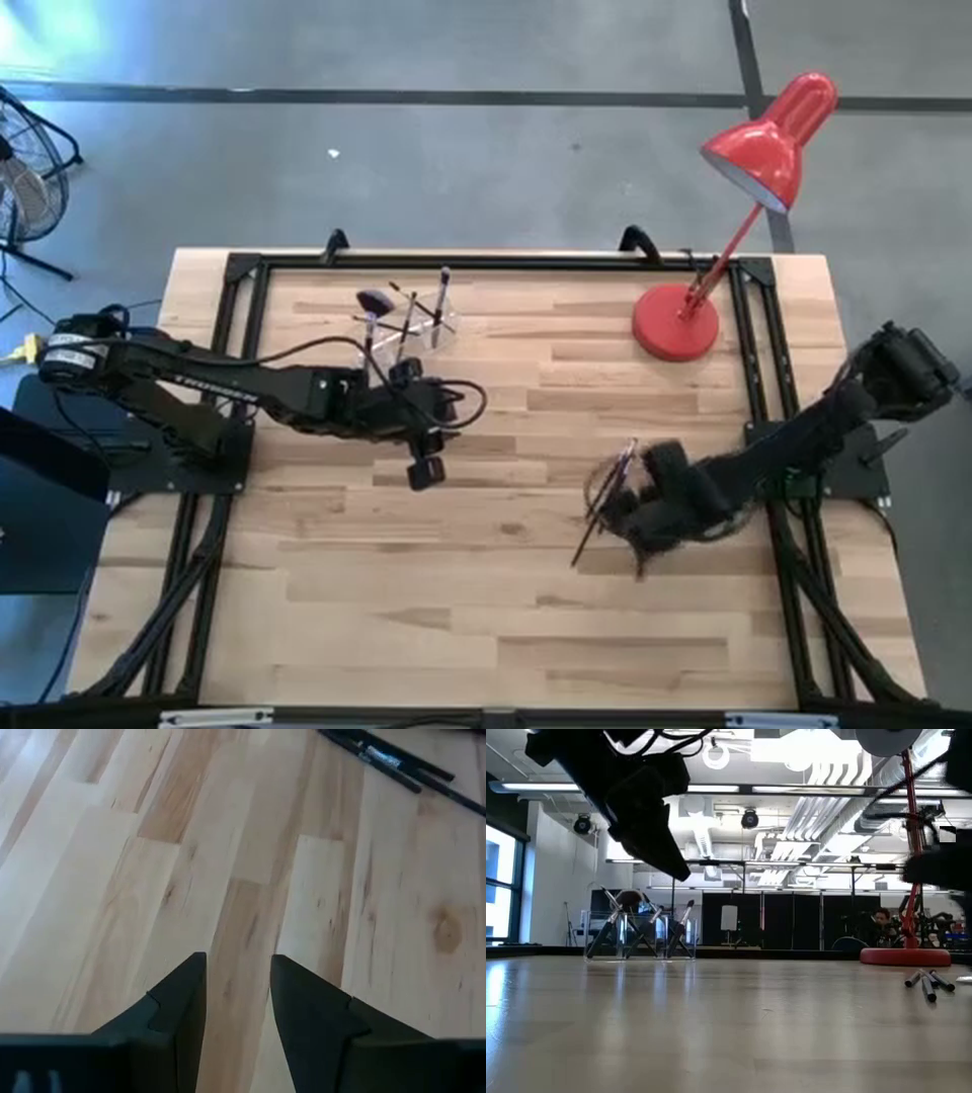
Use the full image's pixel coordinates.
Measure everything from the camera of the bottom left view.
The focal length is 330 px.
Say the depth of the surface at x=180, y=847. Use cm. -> 25.3 centimeters
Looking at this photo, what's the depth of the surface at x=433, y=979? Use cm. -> 21.9 centimeters
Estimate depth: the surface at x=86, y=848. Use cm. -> 25.0 centimeters
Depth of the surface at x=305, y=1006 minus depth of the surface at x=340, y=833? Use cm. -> -18.3 centimeters
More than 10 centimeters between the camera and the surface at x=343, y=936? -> Yes
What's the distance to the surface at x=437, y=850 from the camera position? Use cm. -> 25.8 centimeters
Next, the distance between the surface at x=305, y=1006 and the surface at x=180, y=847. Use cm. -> 19.9 centimeters
